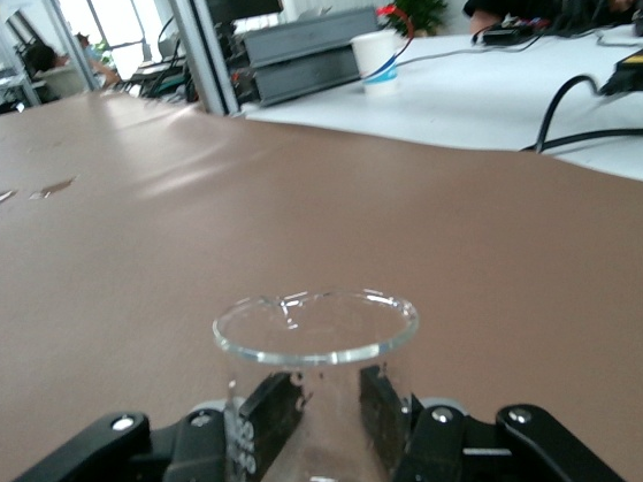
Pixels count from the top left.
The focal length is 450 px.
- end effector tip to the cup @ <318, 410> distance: 56 mm
